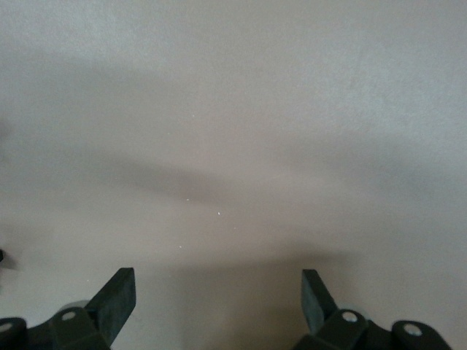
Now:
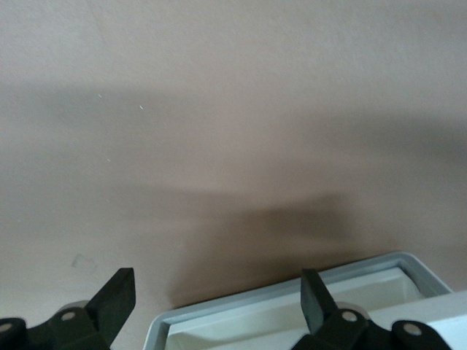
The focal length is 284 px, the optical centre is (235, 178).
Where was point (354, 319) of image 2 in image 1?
on the gripper
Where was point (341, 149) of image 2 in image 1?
[368, 267]
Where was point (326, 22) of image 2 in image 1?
[375, 180]
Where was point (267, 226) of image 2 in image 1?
[296, 314]
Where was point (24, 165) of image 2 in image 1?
[108, 240]
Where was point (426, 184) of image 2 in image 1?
[427, 301]
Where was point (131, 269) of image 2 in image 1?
on the gripper
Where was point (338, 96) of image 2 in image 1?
[374, 230]
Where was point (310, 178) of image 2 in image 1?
[339, 284]
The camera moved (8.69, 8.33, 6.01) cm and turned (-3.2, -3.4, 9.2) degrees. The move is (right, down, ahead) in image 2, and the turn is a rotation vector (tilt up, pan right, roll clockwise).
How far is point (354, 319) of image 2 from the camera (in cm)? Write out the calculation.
Same point in image 1: it moves with the camera, so can't triangulate
Estimated depth ≈ 10.3 cm
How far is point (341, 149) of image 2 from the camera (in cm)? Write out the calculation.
Same point in image 1: (368, 267)
Lens distortion: small
With the camera's turn undone = (368, 267) rotated by (3.2, 3.4, -9.2) degrees = (399, 228)
Shift in y = 228 - 149 = 79 px
Pixels from centre = 228 - 178 = 50 px
Depth = (focal length × move down - pixels from centre × move ahead) / shift = (284 × 8.33 - 50 × 6.01) / 79 = (2365.72 - 300.5) / 79 = 2065.22 / 79 = 26.1 cm
